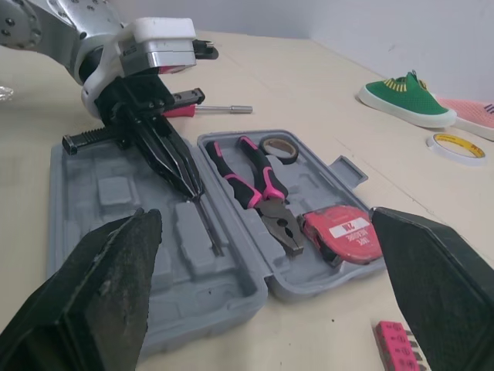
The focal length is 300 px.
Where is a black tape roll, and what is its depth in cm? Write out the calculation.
Location: (280, 147)
Opposite edges: (263, 138), (297, 157)
Span in pixels = √((297 − 263)² + (157 − 138)²) = 39 px
Real span ≈ 4.6 cm
Depth = focal length × real span / span in pixels = 300 × 4.6 / 39 = 35.4 cm
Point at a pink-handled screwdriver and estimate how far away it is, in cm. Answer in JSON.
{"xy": [234, 110], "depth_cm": 42.4}
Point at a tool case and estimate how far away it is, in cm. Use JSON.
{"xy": [204, 293], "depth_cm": 18.8}
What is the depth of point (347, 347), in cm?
19.2
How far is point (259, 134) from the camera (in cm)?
35.3
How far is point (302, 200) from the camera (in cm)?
27.9
